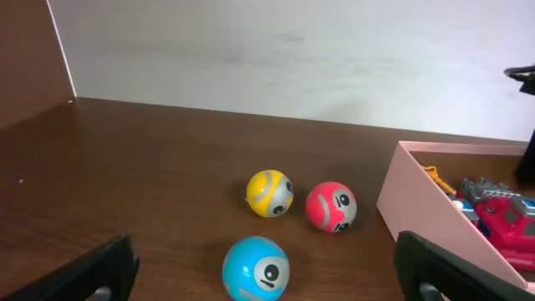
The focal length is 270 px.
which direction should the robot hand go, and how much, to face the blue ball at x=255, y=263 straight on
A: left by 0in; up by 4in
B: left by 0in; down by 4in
B
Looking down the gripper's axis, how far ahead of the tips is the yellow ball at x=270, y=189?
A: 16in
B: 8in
B
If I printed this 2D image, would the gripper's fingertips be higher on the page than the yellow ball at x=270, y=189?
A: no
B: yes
A
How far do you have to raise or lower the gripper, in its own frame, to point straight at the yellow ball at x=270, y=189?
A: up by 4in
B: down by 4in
B
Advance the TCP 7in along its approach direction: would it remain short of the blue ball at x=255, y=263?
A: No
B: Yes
A
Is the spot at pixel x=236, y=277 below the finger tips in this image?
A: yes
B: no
A
